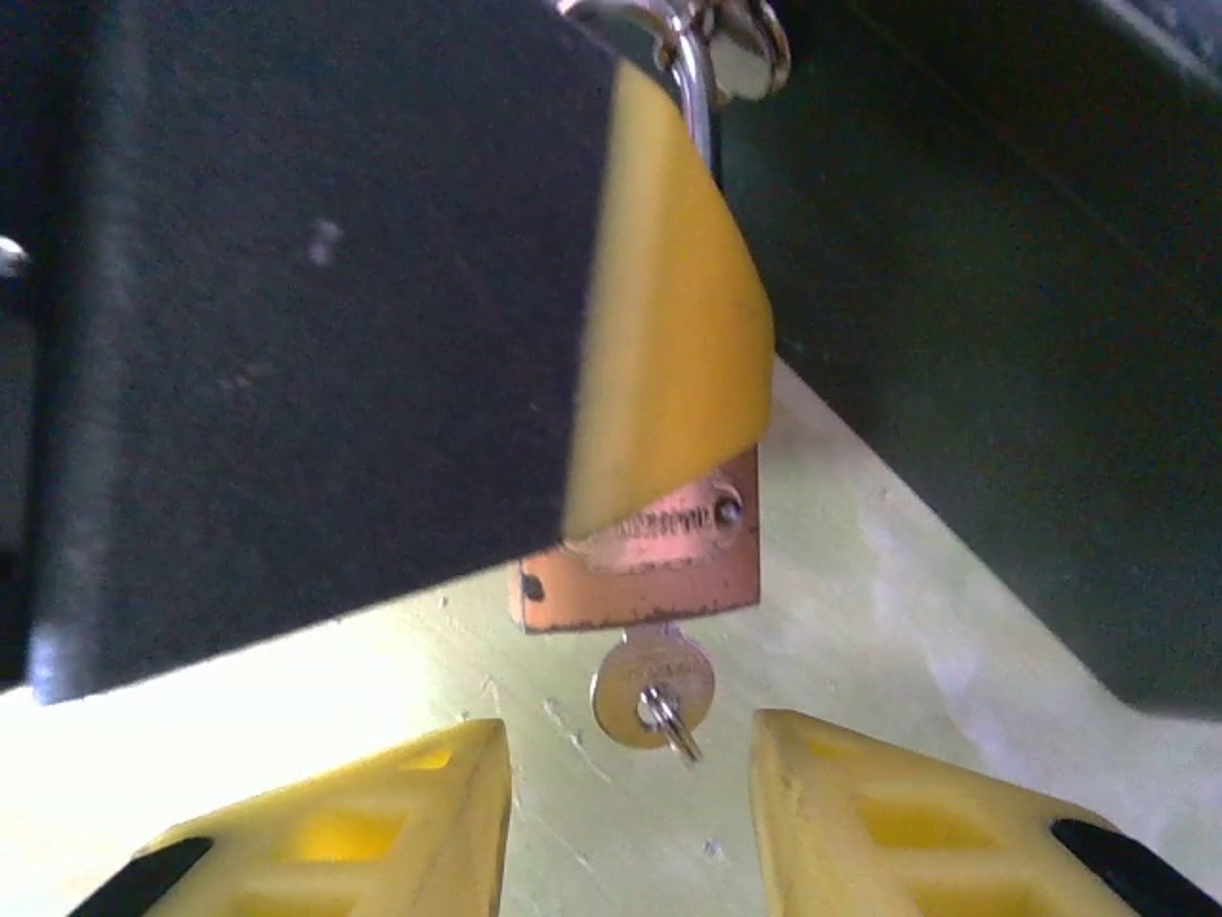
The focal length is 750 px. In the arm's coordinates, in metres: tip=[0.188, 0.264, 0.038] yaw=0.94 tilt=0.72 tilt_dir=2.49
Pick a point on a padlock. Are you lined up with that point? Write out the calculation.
Padlock: at (640, 562)
Where the gripper would land if lowered vertically: (629, 744)
Gap right in the picture: about 0.001 m
Gap up in the picture: about 0.021 m
Picture right, in the arm's axes = (cos(yaw), sin(yaw)) = (cos(0.94), sin(0.94)) = (0.590, 0.808)
Picture up, in the arm's axes = (-sin(yaw), cos(yaw)) = (-0.808, 0.590)
Move = gap right * picture right + gap up * picture up = 0.001 * (0.590, 0.808) + 0.021 * (-0.808, 0.590) = (-0.016, 0.013) m
Target = tip + move = (0.188, 0.264) + (-0.016, 0.013) = (0.172, 0.277) m
Distance to move = sqrt((-0.016)^2 + 0.013^2) = 0.021 m
Lined up (within 0.02 m)? 0.021 >= 0.02, so no
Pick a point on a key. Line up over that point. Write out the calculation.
Key: at (653, 690)
Where the gripper would land if lowered vertically: (629, 744)
Gap right in the picture: about 0.003 m
Gap up in the picture: about 0.007 m
Picture right, in the arm's axes = (cos(yaw), sin(yaw)) = (cos(0.94), sin(0.94)) = (0.590, 0.808)
Picture up, in the arm's axes = (-sin(yaw), cos(yaw)) = (-0.808, 0.590)
Move = gap right * picture right + gap up * picture up = 0.003 * (0.590, 0.808) + 0.007 * (-0.808, 0.590) = (-0.004, 0.007) m
Target = tip + move = (0.188, 0.264) + (-0.004, 0.007) = (0.184, 0.271) m
Distance to move = sqrt((-0.004)^2 + 0.007^2) = 0.008 m
Lined up already (within 0.02 m)? 0.008 < 0.02, so yes
